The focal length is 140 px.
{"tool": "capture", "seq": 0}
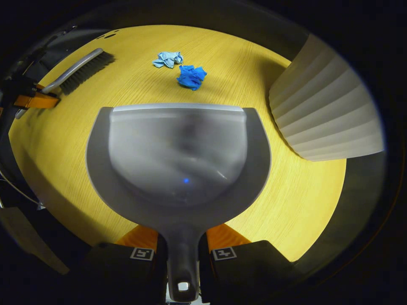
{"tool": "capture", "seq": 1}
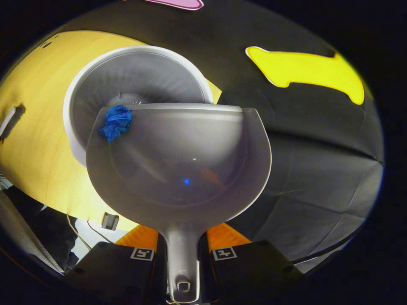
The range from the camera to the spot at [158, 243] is 7.2 cm.
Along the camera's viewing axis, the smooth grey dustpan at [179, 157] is 15.5 cm out.
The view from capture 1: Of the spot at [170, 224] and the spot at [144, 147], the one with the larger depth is the spot at [144, 147].
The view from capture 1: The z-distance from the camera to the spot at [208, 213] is 12.1 cm.
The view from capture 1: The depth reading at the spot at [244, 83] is 35.2 cm.
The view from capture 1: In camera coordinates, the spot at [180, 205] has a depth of 13.8 cm.
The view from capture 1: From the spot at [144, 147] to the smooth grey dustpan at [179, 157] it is 4.4 cm.
